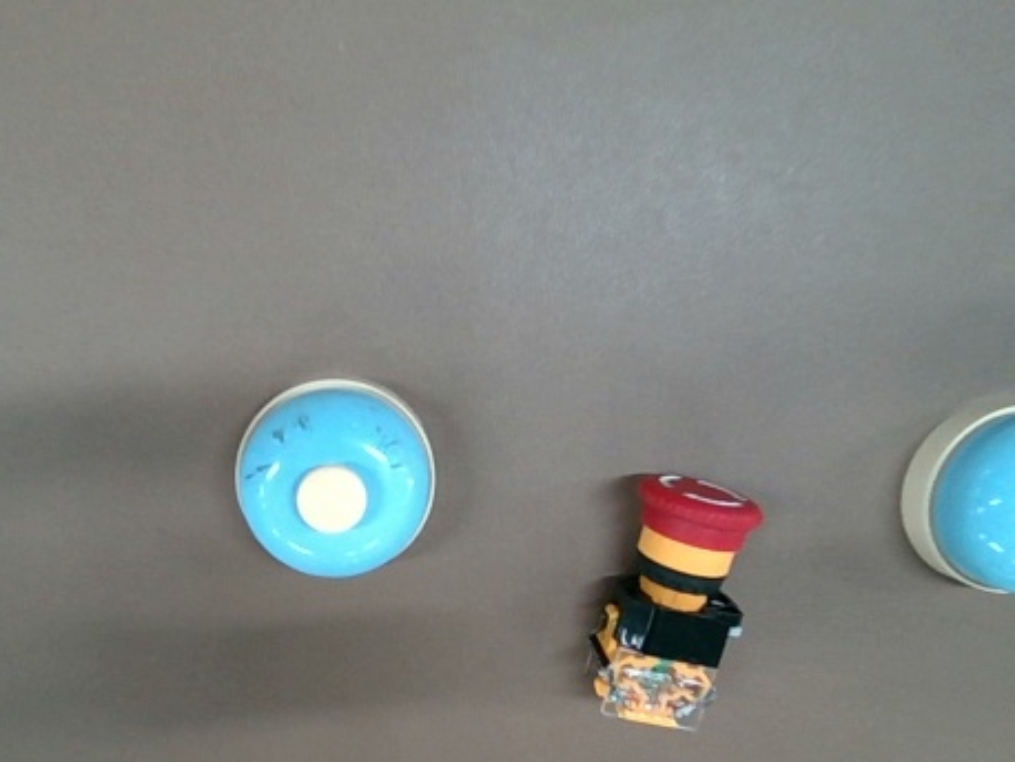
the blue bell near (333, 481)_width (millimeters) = 59
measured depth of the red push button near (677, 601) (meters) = 0.266
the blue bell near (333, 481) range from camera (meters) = 0.244
